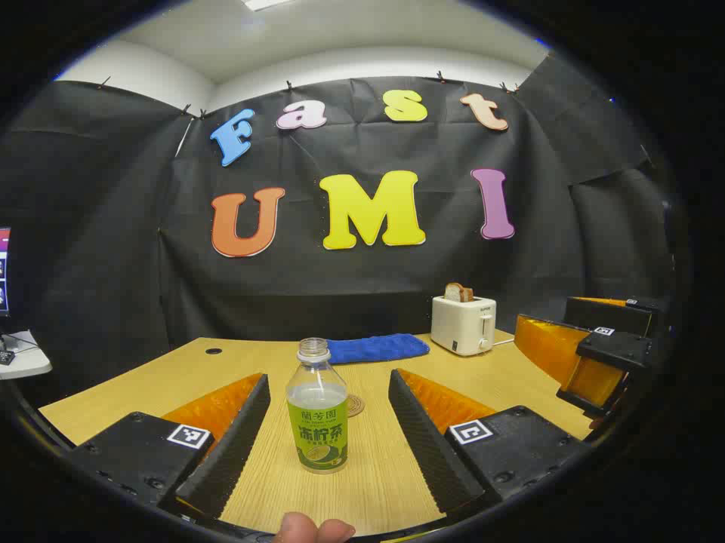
range the coaster located at <356, 405> to the bottle located at <318, 411>	22.5 cm
range the spot at pixel <185, 281> to the spot at pixel <148, 391>	56.6 cm
larger camera distance the bottle located at <318, 411> or the coaster located at <356, 405>	The coaster
the spot at pixel <201, 323>–the spot at pixel <298, 142> distance	88.3 cm
farther object (the spot at pixel <269, 452> | the spot at pixel <148, 391>)	The spot at pixel <148, 391>
